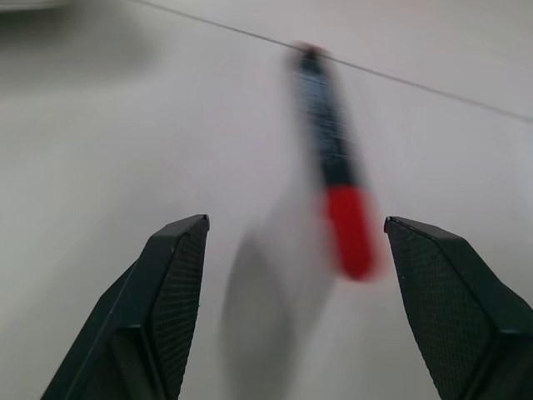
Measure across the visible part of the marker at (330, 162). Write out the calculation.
Physical span ≈ 1.4 cm
Opposite edges: (318, 165), (350, 158)
Span in the image = √((350 − 318)² + (165 − 158)²) = 33 px
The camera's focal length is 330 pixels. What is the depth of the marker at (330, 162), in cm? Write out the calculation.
Distance from the camera = focal length × physical span / span in the image = 330 × 1.4 / 33 = 14.0 cm
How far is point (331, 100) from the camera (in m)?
0.162
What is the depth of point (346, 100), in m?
0.162
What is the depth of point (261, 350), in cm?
10.4
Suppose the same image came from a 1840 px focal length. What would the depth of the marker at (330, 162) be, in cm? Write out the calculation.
Distance from the camera = focal length × physical span / span in the image = 1840 × 1.4 / 33 = 78.1 cm
